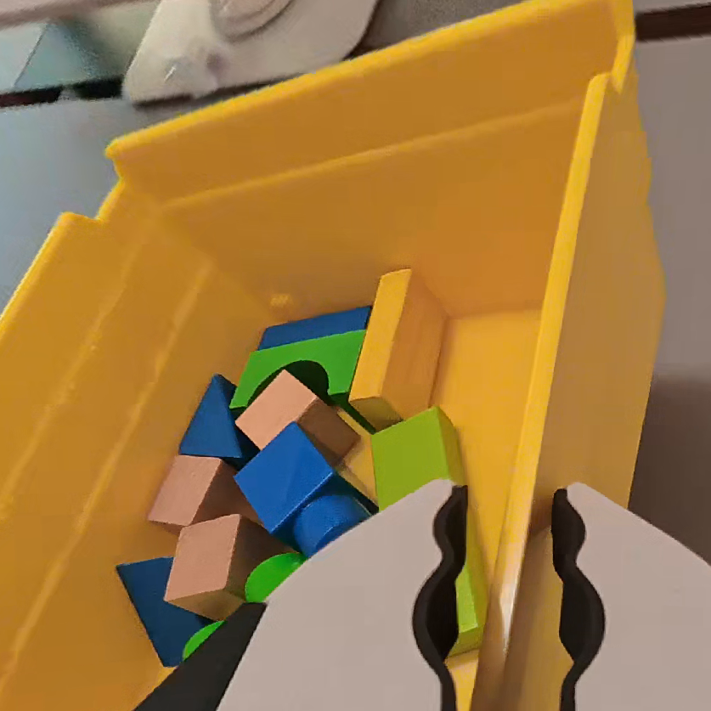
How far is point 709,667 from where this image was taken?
0.07 meters

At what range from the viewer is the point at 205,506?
0.893 ft

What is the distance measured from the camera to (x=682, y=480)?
0.810 ft

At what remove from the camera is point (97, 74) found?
0.69m

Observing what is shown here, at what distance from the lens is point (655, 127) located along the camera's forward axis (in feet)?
1.14

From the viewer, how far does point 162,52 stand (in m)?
0.64

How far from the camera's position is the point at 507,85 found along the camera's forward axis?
0.725ft
